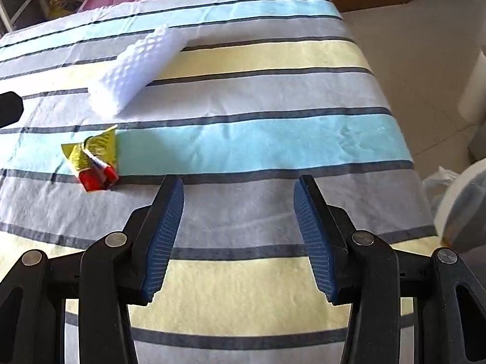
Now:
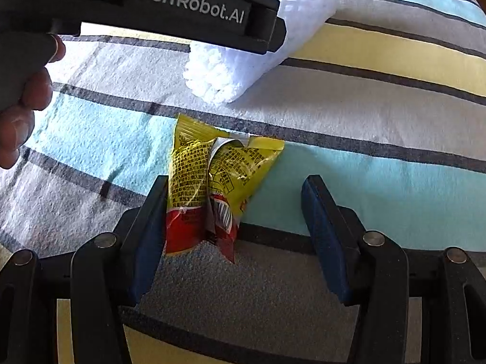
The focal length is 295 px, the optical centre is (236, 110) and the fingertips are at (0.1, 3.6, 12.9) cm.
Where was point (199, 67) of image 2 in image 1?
[96, 98]
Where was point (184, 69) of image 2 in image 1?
[90, 102]
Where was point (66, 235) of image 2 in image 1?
[34, 208]
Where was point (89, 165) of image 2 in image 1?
[43, 168]
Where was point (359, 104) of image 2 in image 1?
[197, 97]
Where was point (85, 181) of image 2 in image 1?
[42, 176]
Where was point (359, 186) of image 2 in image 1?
[193, 143]
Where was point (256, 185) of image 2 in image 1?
[114, 153]
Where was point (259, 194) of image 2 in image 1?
[120, 158]
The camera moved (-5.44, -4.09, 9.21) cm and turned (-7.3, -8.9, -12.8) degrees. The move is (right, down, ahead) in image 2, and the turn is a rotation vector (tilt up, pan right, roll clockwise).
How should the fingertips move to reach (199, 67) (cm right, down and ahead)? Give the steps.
Same point in image 1: (96, 98)
Lens distortion: too large to triangulate
Depth by eye ≈ 14.4 cm
Right of the camera = (x - centre x) × depth / focal length = (199 - 236) × 14.4 / 295 = -1.8 cm
Down from the camera = (y - centre y) × depth / focal length = (67 - 110) × 14.4 / 295 = -2.1 cm
From the fingertips = (right, down, depth) - fingertips = (-1.8, -2.1, 14.4) - (0.1, 3.6, 12.9) = (-1.9, -5.7, 1.5) cm
Between the fingers? no
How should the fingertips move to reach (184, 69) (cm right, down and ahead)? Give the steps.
Same point in image 1: (90, 102)
Lens distortion: too large to triangulate
Depth by eye ≈ 17.4 cm
Right of the camera = (x - centre x) × depth / focal length = (184 - 236) × 17.4 / 295 = -3.1 cm
Down from the camera = (y - centre y) × depth / focal length = (69 - 110) × 17.4 / 295 = -2.4 cm
From the fingertips = (right, down, depth) - fingertips = (-3.1, -2.4, 17.4) - (0.1, 3.6, 12.9) = (-3.2, -6.0, 4.5) cm
Between the fingers? no
